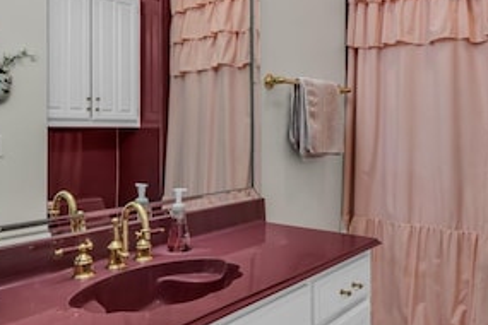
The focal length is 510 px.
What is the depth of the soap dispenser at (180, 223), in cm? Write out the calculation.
Edge pixels: (178, 187), (178, 252)
Real size ~ 19.2 cm
Size in the image = 252 - 187 = 65 px
Depth = focal length * real size / size in the image = 510 * 19.2 / 65 = 150.6 cm
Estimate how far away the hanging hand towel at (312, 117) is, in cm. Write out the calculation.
Edge pixels: (316, 79), (316, 157)
Real size ~ 31.9 cm
Size in the image = 157 - 79 = 78 px
Depth = focal length * real size / size in the image = 510 * 31.9 / 78 = 208.6 cm
